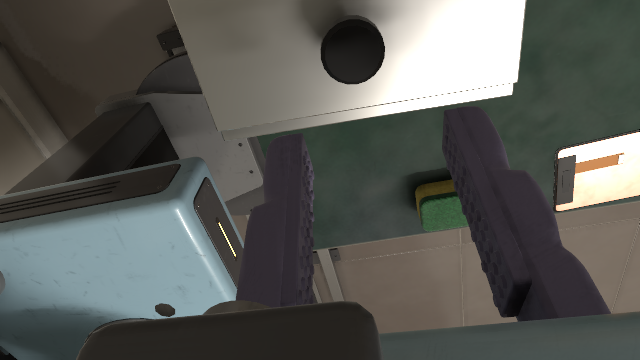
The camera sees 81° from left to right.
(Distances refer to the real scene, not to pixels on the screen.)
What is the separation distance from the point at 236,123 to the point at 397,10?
3.18 inches

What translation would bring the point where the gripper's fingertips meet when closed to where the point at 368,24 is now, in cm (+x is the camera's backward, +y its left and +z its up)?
(-0.4, -1.9, 4.1)

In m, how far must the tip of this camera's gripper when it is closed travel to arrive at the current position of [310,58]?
0.05

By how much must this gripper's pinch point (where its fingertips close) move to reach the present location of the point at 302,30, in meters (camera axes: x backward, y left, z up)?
(-0.026, 0.004, 0.048)

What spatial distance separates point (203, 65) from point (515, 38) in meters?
0.12

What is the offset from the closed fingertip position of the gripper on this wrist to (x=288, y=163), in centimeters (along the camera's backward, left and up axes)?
(1.5, 0.6, -0.5)

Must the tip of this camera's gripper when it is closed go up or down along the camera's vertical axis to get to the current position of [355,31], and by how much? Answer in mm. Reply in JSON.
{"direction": "up", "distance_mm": 39}

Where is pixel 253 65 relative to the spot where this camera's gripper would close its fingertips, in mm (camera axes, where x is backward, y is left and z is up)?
(-34, 24, 37)

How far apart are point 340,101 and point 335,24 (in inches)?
1.60

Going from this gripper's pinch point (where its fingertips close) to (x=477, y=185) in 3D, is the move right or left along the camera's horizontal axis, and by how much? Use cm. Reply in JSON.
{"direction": "right", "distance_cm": 3.9}

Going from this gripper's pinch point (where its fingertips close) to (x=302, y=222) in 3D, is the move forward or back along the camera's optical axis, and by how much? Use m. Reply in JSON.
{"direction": "back", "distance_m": 0.025}

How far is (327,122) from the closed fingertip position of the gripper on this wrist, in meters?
0.06

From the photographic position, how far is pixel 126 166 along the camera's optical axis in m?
0.70

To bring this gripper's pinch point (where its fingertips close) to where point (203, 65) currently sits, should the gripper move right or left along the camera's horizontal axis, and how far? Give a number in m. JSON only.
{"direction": "left", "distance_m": 0.044}

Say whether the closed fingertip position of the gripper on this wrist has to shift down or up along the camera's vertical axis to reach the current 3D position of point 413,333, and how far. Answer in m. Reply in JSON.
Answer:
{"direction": "down", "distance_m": 0.032}

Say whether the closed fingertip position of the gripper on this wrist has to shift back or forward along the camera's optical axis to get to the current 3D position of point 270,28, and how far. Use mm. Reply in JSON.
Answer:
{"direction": "forward", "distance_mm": 26}

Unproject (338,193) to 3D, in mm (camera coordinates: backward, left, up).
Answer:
(-345, -17, -12)

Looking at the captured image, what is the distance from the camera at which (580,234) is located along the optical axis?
1347 mm

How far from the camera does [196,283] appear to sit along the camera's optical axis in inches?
14.01

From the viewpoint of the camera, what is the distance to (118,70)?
1054 millimetres
